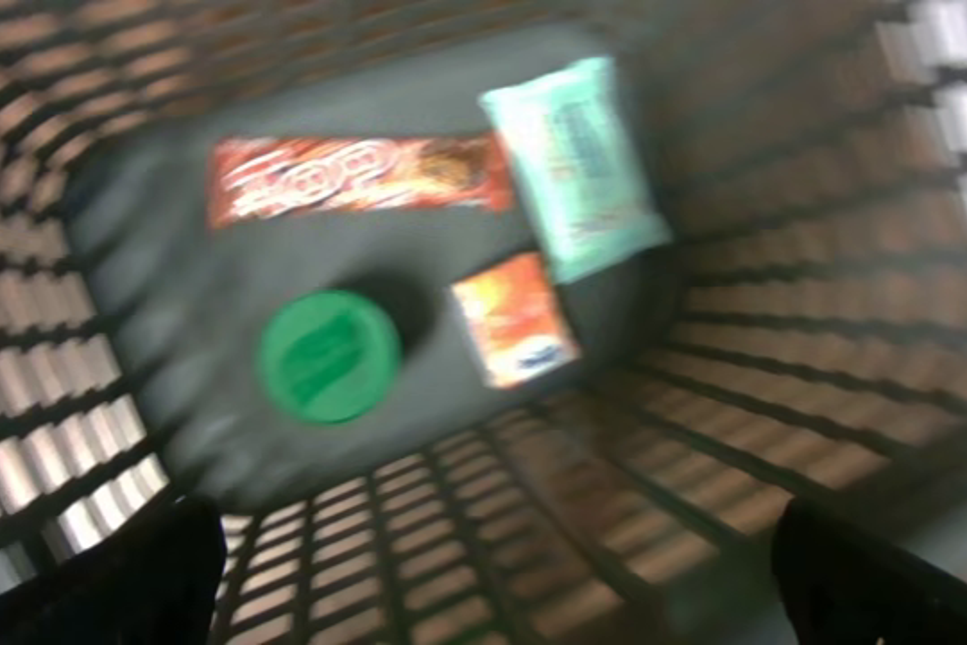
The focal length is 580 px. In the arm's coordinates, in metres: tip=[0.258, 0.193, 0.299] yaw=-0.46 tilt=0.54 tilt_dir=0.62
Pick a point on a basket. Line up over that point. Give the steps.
Basket: at (831, 375)
Where the gripper would land: (384, 395)
Gap right in the image ≈ 0.204 m
Gap up in the image ≈ 0.012 m
Image right, in the arm's axes = (cos(yaw), sin(yaw)) = (cos(-0.46), sin(-0.46)) = (0.896, -0.444)
Image up, in the arm's axes = (-sin(yaw), cos(yaw)) = (0.444, 0.896)
Move = gap right × image right + gap up × image up = 0.204 × (0.896, -0.444) + 0.012 × (0.444, 0.896) = (0.188, -0.080) m
New position = tip + move = (0.258, 0.193) + (0.188, -0.080) = (0.446, 0.113) m
Distance to move = √(0.188² + (-0.080)²) = 0.204 m
Lined up before moving (within 0.02 m)? 0.204 ≥ 0.02, so no
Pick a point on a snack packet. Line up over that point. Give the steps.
Snack packet: at (600, 224)
Where the gripper would land: (384, 395)
Gap right in the image ≈ 0.146 m
Gap up in the image ≈ 0.102 m
Image right, in the arm's axes = (cos(yaw), sin(yaw)) = (cos(-0.46), sin(-0.46)) = (0.896, -0.444)
Image up, in the arm's axes = (-sin(yaw), cos(yaw)) = (0.444, 0.896)
Move = gap right × image right + gap up × image up = 0.146 × (0.896, -0.444) + 0.102 × (0.444, 0.896) = (0.176, 0.027) m
New position = tip + move = (0.258, 0.193) + (0.176, 0.027) = (0.434, 0.220) m
Distance to move = √(0.176² + 0.027²) = 0.178 m
Lined up before moving (within 0.02 m)? 0.178 ≥ 0.02, so no
